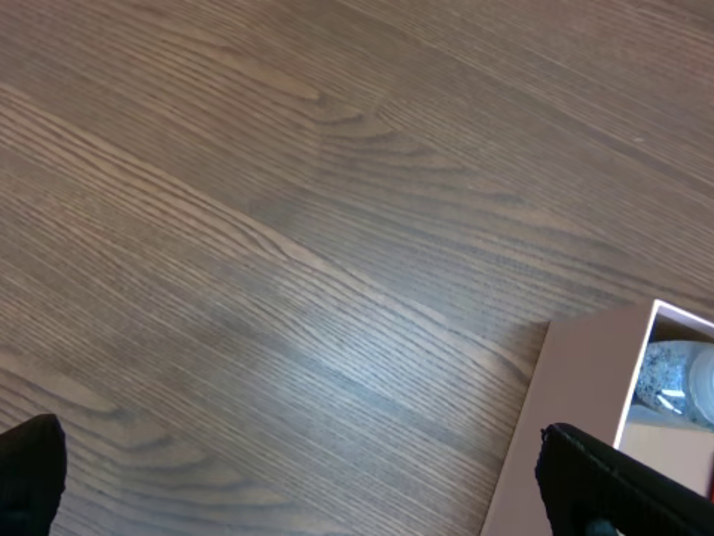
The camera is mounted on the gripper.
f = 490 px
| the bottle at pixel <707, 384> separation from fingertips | 0.251 m |
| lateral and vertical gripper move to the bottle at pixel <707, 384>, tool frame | 0.203 m to the right, 0.086 m down |
